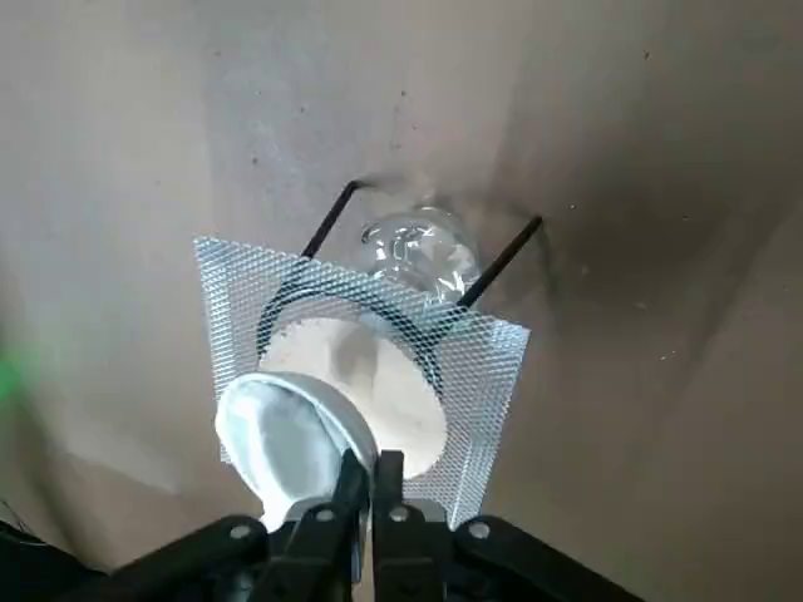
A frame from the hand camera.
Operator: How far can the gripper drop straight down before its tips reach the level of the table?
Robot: ~165 millimeters
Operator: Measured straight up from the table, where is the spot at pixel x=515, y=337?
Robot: ~134 millimeters
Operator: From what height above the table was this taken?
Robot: ~262 millimeters
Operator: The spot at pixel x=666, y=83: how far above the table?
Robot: ~0 millimeters
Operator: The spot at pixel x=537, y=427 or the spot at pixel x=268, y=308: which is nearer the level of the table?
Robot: the spot at pixel x=537, y=427
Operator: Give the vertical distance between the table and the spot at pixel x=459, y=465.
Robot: ~130 millimeters
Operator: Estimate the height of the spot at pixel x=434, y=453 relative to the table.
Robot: ~133 millimeters
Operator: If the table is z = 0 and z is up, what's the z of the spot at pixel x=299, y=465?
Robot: ~167 millimeters
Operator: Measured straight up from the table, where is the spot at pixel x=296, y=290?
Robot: ~130 millimeters
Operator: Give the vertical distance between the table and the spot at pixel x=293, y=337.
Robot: ~137 millimeters
